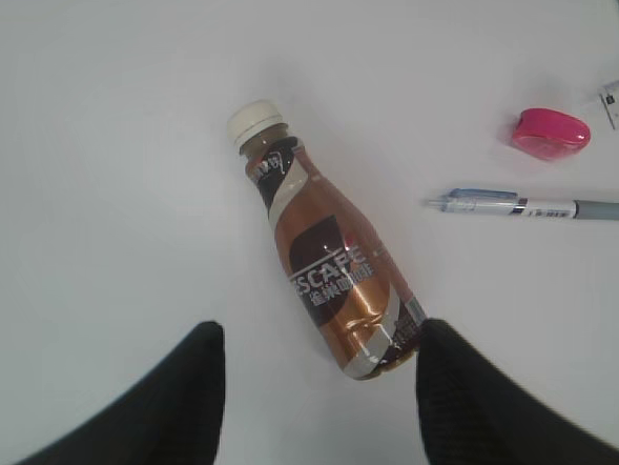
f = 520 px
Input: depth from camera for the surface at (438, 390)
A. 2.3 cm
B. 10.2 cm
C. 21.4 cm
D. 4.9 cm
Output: B
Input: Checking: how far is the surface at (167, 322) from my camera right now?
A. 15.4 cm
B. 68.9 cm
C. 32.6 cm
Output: C
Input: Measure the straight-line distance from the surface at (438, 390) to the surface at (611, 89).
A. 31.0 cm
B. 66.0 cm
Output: A
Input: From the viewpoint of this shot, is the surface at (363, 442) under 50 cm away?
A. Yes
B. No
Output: A
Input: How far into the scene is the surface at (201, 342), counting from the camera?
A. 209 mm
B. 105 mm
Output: B
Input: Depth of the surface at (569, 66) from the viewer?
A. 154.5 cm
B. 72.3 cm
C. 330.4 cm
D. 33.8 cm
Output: D
